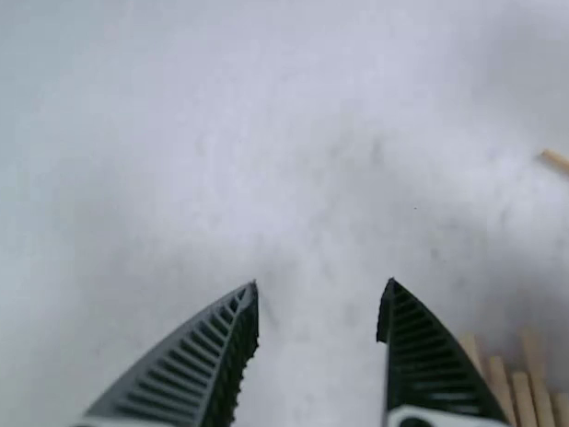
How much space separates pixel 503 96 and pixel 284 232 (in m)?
0.129

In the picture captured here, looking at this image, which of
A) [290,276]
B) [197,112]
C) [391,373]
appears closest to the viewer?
[391,373]

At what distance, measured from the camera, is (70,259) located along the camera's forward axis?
20.8 centimetres

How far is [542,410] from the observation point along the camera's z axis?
6.11 inches

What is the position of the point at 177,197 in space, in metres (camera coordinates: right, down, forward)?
(-0.055, -0.008, 0.213)

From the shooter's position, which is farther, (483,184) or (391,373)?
(483,184)

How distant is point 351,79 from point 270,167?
0.066m

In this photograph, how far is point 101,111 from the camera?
24.2cm

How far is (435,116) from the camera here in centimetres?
21.0

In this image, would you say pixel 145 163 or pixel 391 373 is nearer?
pixel 391 373

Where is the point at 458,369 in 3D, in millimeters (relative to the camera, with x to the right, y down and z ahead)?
(37, 34, 90)

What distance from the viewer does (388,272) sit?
0.184 m

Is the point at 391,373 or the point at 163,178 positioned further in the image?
the point at 163,178

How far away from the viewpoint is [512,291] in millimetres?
175

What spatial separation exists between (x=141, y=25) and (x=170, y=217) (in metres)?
0.137

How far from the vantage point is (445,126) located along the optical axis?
20.7 centimetres

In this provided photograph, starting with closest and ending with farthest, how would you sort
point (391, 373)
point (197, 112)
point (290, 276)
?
1. point (391, 373)
2. point (290, 276)
3. point (197, 112)

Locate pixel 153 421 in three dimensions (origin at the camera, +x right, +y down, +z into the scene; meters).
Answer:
(-0.025, 0.039, 0.078)

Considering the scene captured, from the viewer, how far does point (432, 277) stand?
18.1 cm

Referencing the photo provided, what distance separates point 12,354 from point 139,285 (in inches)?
2.62

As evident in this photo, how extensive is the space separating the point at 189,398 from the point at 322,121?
0.164 m

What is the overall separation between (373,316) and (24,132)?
22.1 cm

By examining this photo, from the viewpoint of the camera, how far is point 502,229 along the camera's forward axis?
0.185m
